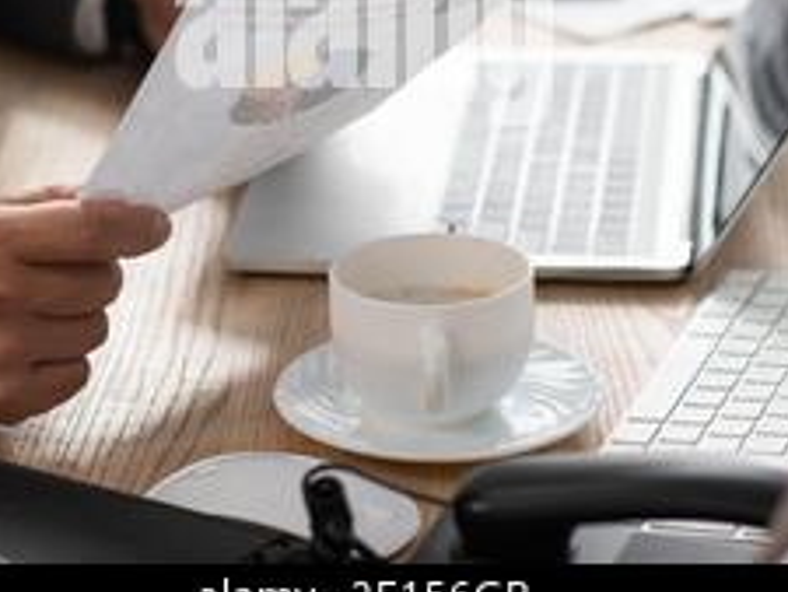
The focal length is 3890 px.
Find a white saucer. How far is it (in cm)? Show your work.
Pixel: (478, 439)
Endpoints: (281, 415), (597, 408)
Size in pixels = sqrt((597 - 281)^2 + (415 - 408)^2) = 316 px
True size ≈ 13.7 cm
Depth = focal length * true size / size in pixels = 3890 * 13.7 / 316 = 168.6 cm
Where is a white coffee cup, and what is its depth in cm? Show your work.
Pixel: (432, 327)
Endpoints: (334, 348), (530, 303)
Size in pixels = sqrt((530 - 334)^2 + (348 - 303)^2) = 201 px
True size ≈ 8.6 cm
Depth = focal length * true size / size in pixels = 3890 * 8.6 / 201 = 166.4 cm
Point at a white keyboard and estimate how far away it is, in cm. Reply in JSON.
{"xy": [758, 369], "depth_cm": 172.4}
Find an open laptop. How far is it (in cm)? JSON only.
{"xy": [614, 110], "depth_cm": 204.6}
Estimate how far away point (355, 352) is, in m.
1.664
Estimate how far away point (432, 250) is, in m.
1.704
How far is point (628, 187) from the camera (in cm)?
192.5
